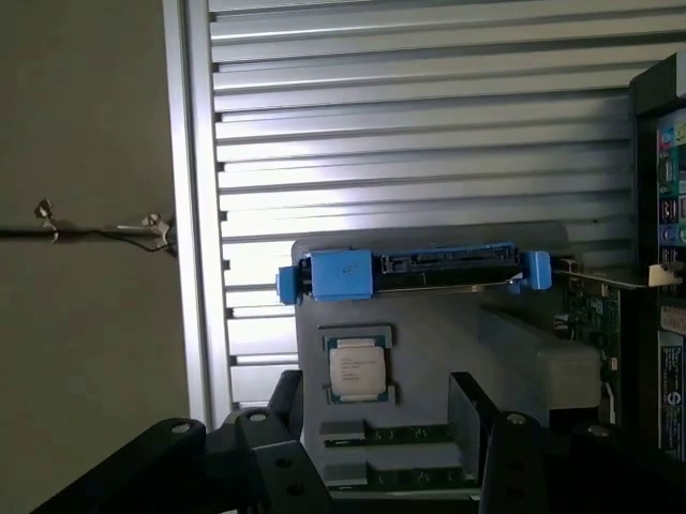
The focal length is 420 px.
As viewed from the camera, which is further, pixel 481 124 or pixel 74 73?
pixel 74 73

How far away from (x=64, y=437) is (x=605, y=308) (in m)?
1.46

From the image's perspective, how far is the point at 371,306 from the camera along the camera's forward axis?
12.94 inches

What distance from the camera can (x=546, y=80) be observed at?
0.32 metres

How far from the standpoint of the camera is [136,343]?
1.20 meters

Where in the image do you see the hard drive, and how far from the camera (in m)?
[413, 268], 0.181 m

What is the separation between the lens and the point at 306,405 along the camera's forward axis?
0.33m

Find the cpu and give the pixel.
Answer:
[358, 367]

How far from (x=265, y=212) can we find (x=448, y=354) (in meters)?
0.18

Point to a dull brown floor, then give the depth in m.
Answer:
[86,343], 1.210 m

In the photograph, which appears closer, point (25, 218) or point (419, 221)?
point (419, 221)

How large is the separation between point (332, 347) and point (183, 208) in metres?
0.16

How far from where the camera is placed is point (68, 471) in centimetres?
122.9

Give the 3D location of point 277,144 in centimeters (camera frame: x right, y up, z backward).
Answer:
(-5.2, 9.3, -33.3)

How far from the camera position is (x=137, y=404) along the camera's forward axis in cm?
120.6

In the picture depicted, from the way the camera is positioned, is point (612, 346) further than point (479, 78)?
No

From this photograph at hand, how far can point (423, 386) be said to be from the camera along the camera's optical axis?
0.33m

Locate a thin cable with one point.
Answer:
(97, 229)

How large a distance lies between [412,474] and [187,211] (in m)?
0.27

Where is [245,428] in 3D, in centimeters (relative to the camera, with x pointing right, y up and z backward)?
(-2.2, -3.8, -9.4)

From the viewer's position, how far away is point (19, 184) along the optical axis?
1214 millimetres
